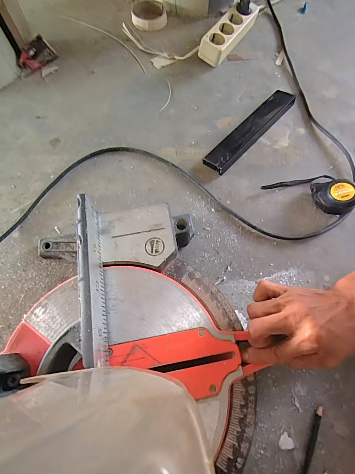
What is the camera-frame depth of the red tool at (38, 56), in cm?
58.6
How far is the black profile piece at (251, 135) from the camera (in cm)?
50.9
